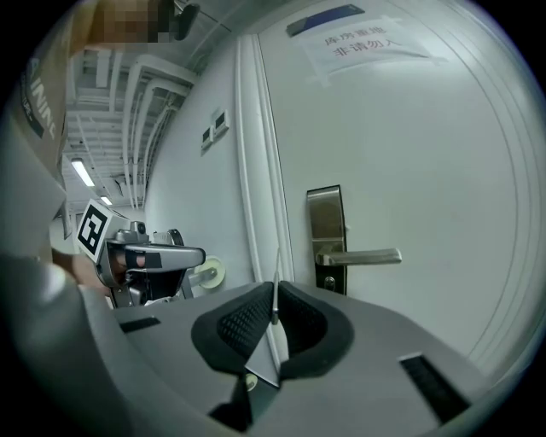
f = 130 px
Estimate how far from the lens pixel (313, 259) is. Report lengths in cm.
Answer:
about 27.9cm
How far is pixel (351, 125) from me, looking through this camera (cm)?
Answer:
about 20.2cm
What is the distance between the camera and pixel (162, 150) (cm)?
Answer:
about 118.9cm
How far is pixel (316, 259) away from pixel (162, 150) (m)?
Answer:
about 1.996m
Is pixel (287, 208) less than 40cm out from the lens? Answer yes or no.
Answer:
yes
